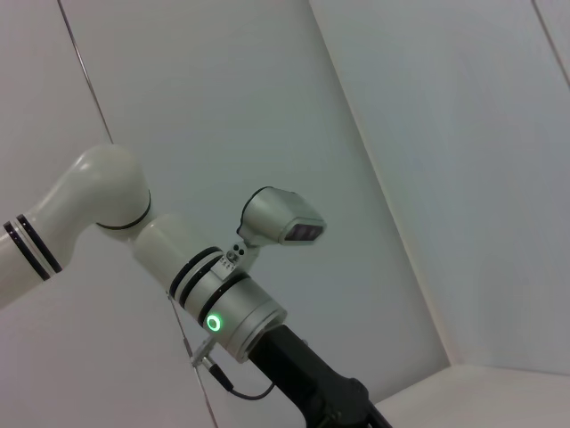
Is the spot at column 45, row 373 nearer the camera than the spot at column 260, row 146 is?
Options: Yes | No
Yes

The spot at column 45, row 373 to the spot at column 500, row 365, how far?
Options: 62.8cm | 100.5cm
62.8cm

Is the spot at column 504, row 59 located more distant from the camera compared to the spot at column 321, row 323?
Options: No | Yes
No

please estimate depth for the spot at column 500, row 365
Options: 164.9cm | 78.8cm
78.8cm

How much deeper does the spot at column 315, row 71 sit in the image than the spot at column 538, row 69?
Options: 19.6cm | 33.3cm
33.3cm

how far between the spot at column 504, row 59 and the spot at column 260, row 146
Options: 38.4cm | 157.2cm | 77.7cm
38.4cm

